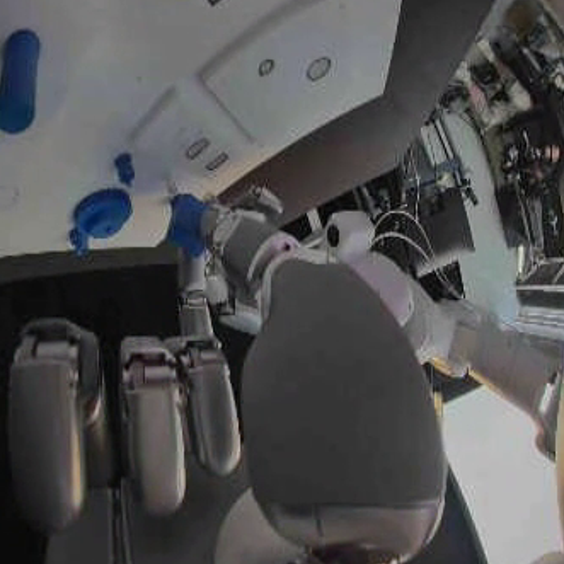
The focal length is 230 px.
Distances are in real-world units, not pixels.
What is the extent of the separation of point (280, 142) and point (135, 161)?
0.542ft

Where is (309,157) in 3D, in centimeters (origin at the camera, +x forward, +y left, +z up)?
(35.1, -4.7, 15.8)

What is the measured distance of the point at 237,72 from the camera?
13.7 cm

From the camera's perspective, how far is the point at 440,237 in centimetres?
123.2

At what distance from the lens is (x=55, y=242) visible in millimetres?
173

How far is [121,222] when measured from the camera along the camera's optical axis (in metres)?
0.20

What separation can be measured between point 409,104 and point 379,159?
20.3 cm

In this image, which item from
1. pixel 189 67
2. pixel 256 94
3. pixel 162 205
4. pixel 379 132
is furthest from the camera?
pixel 379 132

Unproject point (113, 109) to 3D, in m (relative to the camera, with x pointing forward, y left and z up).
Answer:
(0.111, 0.105, 0.097)

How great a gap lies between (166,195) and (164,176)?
0.04 metres

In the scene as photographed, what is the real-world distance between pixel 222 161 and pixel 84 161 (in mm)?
140

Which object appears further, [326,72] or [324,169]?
[324,169]

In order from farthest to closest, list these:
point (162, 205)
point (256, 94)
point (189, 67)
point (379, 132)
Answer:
point (379, 132) → point (162, 205) → point (256, 94) → point (189, 67)

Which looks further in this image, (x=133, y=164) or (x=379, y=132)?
(x=379, y=132)

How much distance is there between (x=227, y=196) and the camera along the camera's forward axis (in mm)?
347

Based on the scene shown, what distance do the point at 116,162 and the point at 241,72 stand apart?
116 millimetres

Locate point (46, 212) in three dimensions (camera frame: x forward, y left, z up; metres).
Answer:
(0.133, 0.206, 0.060)

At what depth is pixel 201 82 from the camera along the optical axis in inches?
5.36

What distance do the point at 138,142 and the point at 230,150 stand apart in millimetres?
101

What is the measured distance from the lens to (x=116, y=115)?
116 millimetres

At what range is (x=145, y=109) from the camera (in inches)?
5.11

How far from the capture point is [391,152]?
0.47 meters

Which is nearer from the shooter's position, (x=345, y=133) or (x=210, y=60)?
(x=210, y=60)
